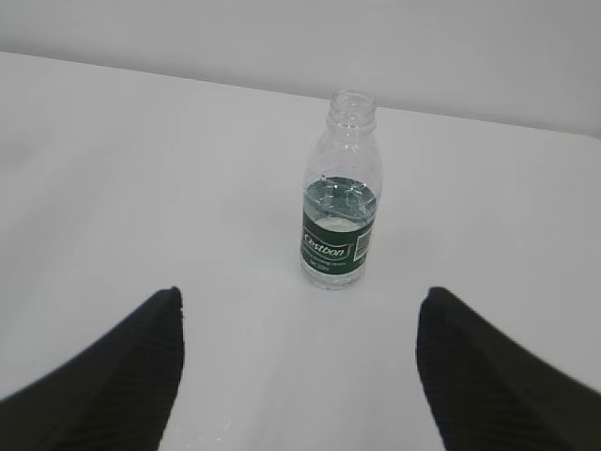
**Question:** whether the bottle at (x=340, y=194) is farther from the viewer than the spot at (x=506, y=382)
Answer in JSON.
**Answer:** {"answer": true}

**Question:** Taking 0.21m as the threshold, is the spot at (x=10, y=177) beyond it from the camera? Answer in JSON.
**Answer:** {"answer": true}

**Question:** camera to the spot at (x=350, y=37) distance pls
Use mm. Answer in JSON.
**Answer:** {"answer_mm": 579}

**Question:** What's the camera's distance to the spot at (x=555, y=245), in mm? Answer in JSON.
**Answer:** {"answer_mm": 444}

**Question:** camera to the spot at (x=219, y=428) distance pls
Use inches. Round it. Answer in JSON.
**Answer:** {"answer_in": 13}

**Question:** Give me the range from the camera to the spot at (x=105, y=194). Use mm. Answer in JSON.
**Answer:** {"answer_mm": 476}

